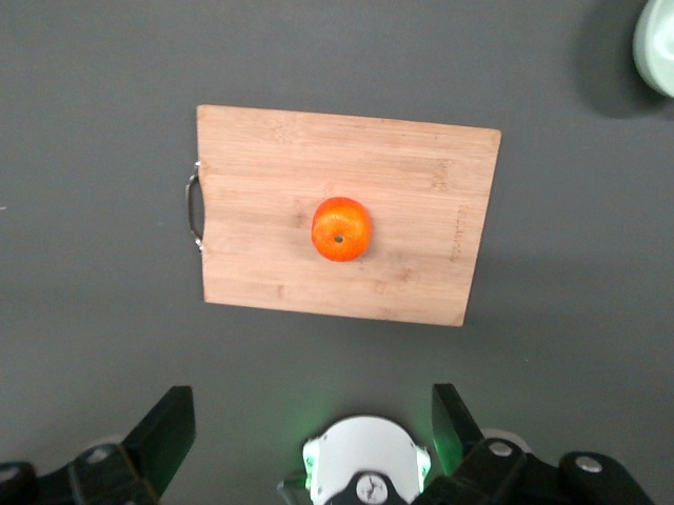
Is pixel <583, 218> more than 800 millimetres from where the picture was taken?
Nope
Could you estimate how far pixel <571, 68> is from the camera? Answer in a sentence.
The distance from the camera to pixel <571, 68> is 423 millimetres.
How far does the camera sit from pixel <91, 123>? Answer in a sentence.
The distance between the lens and pixel <91, 123> is 463 millimetres.
Distance of pixel <358, 489> from the lens? Answer in a sentence.
Pixel <358, 489> sits 485 millimetres from the camera.
